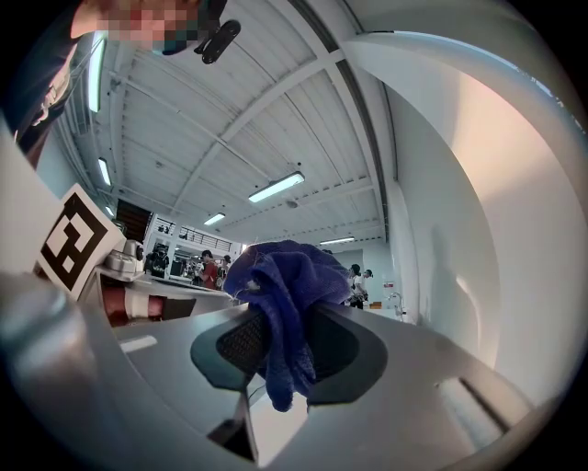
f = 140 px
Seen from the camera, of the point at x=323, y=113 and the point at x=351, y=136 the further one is the point at x=351, y=136.
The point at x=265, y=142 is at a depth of 5.8 feet.
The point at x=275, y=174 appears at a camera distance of 7.8 feet.
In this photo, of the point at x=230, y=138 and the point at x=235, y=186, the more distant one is the point at x=235, y=186.
